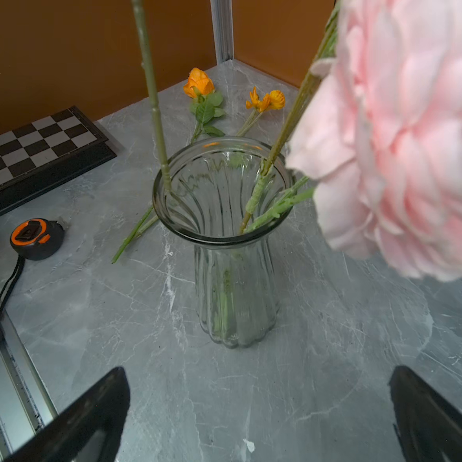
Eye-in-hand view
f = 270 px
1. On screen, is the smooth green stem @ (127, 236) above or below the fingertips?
above
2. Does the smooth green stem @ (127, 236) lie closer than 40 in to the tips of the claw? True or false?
true
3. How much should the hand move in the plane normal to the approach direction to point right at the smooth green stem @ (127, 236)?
left by 7.8 in, then down by 4.3 in
